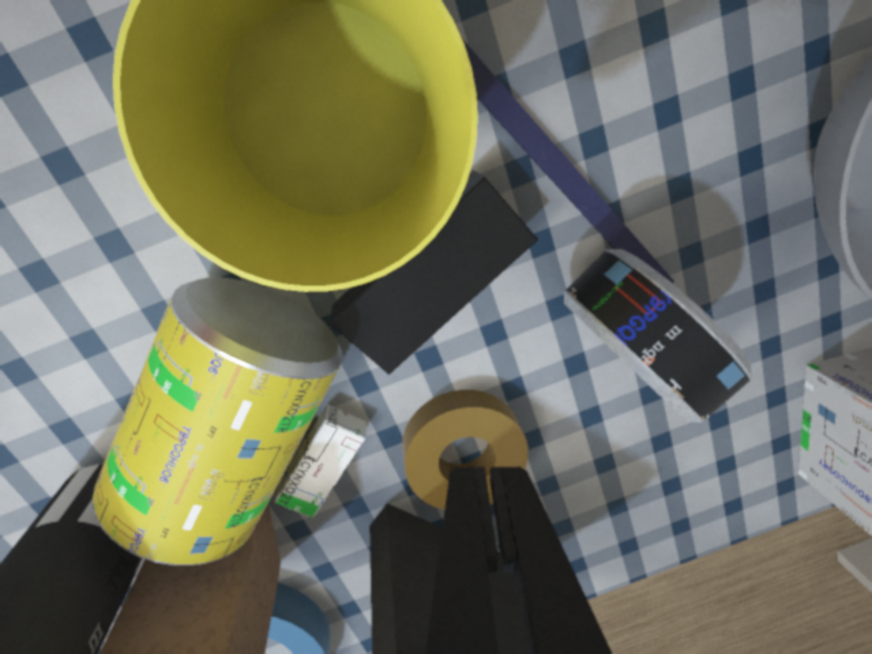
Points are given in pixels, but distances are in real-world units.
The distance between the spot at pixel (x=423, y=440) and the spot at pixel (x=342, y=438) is 4.2 centimeters.
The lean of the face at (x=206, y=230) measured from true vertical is 0°.
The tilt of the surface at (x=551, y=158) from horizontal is 0°.
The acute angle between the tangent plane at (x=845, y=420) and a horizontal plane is 90°.
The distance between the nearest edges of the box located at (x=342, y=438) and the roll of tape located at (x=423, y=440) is 2.3 centimeters.
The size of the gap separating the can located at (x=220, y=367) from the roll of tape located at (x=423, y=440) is 5.8 centimeters.
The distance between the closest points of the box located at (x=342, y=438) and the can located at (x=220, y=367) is 1.2 centimeters.
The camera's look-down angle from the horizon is 66°.
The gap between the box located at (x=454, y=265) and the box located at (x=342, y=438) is 4.2 centimeters.
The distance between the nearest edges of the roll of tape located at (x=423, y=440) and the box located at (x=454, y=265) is 3.8 centimeters.
